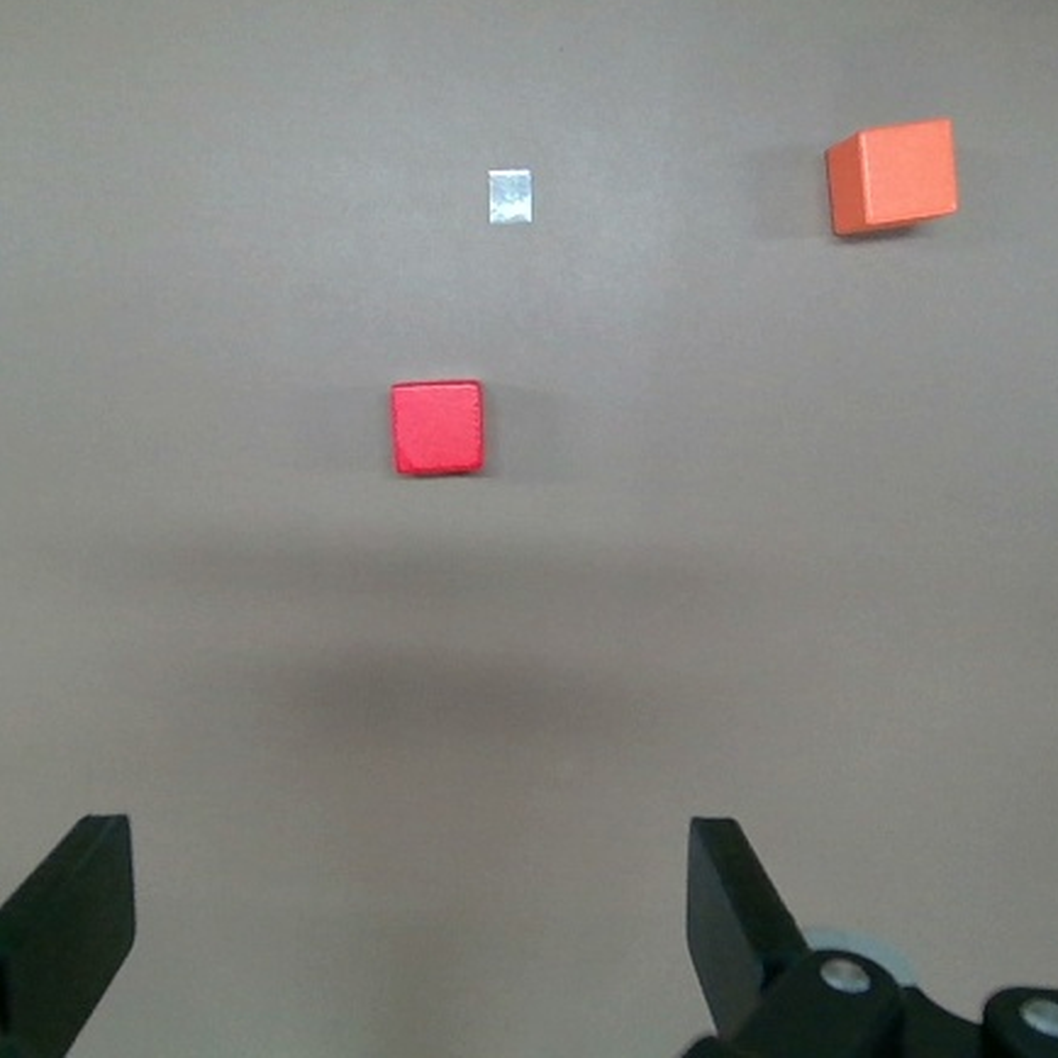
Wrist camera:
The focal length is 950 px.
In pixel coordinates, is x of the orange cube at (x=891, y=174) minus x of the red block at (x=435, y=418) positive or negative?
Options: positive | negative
positive
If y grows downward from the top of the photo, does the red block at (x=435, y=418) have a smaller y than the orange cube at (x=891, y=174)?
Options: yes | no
no
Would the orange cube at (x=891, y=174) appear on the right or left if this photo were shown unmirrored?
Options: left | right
right
